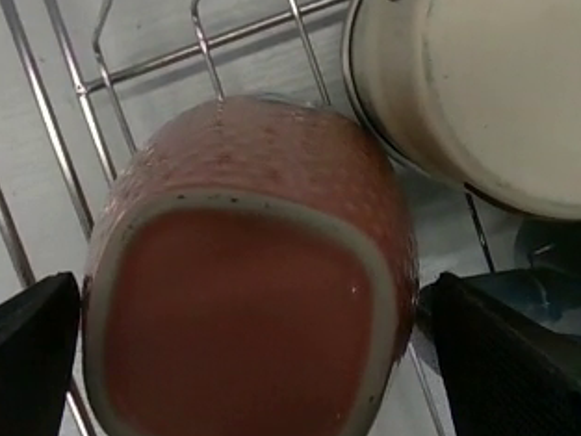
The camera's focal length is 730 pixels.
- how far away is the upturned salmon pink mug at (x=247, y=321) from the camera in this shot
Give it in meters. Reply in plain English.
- I'd estimate 0.116 m.
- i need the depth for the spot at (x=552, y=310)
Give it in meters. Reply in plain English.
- The spot at (x=552, y=310) sits about 0.169 m away.
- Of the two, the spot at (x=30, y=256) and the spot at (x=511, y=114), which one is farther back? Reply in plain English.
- The spot at (x=30, y=256) is the more distant one.
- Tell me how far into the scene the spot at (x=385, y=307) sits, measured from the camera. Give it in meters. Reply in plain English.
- The camera is 0.116 m from the spot at (x=385, y=307).
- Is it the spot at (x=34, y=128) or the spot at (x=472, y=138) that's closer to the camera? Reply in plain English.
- That's the spot at (x=472, y=138).
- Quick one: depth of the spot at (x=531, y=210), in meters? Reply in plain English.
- Roughly 0.133 m from the viewpoint.
